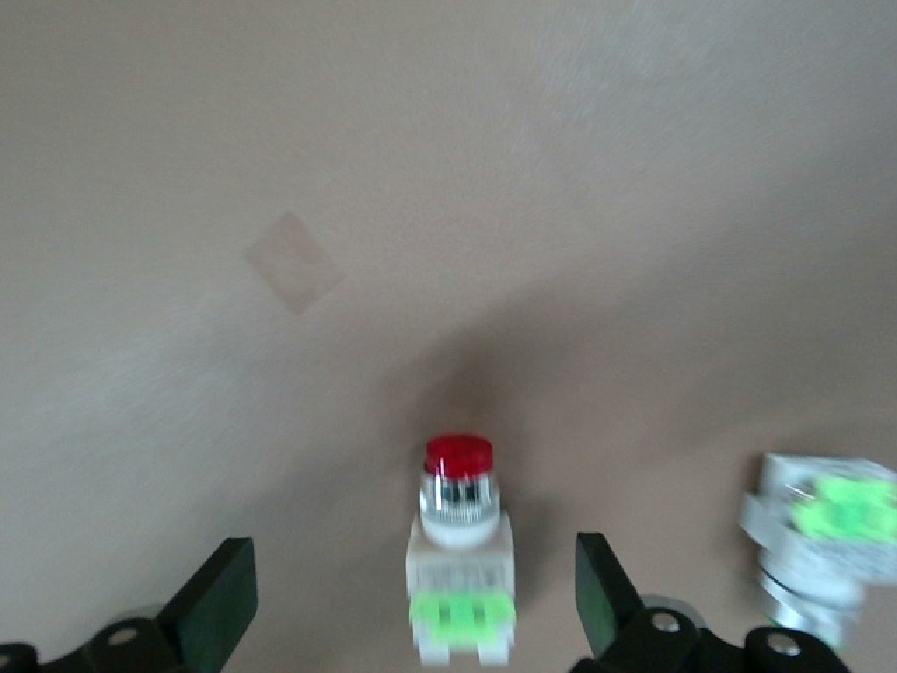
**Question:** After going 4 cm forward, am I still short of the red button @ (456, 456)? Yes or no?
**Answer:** no

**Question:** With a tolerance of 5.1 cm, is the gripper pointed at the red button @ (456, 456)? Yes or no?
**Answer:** yes

